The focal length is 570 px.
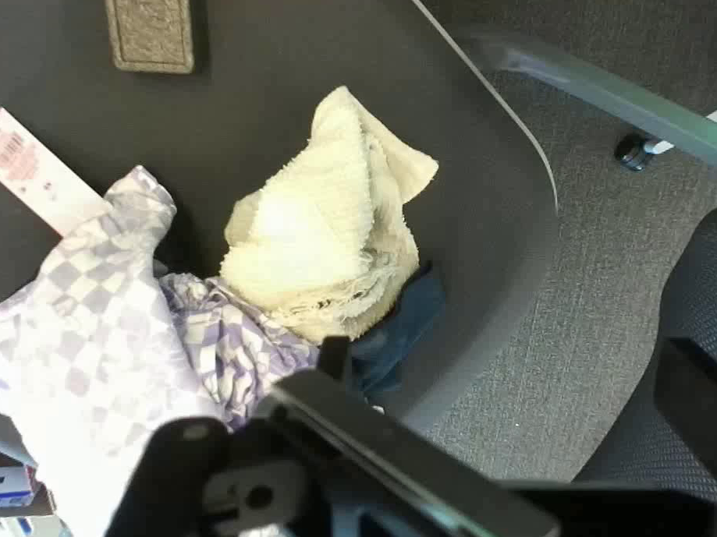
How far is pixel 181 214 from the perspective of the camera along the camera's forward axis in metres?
0.422

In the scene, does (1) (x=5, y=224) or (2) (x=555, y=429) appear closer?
(1) (x=5, y=224)

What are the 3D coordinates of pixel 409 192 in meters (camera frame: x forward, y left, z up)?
(0.412, -0.037, 0.055)

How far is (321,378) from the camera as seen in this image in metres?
0.116

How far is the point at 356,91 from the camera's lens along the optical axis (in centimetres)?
39.3

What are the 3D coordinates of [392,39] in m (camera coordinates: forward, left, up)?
(0.383, -0.023, 0.153)

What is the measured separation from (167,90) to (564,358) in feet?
4.024

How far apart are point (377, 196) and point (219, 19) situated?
151 millimetres

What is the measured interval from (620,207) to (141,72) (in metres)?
1.135

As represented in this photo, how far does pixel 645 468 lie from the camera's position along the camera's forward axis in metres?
0.288

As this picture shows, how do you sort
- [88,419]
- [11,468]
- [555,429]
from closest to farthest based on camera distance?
[88,419] → [11,468] → [555,429]

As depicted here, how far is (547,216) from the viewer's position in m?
0.430

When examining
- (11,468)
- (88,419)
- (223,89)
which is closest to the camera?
(88,419)

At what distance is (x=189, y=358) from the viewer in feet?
1.076

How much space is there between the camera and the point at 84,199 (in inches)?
16.02

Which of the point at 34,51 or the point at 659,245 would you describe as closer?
the point at 34,51

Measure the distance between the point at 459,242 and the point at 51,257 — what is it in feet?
0.895

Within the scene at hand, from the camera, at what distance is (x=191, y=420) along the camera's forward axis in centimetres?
10.5

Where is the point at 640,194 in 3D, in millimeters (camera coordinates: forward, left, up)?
(1246, -633, 167)

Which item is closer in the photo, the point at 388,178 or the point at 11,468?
the point at 388,178

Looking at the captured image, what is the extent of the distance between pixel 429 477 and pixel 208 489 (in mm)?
36

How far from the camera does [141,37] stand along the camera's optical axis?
1.176 feet

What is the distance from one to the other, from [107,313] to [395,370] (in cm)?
21.5
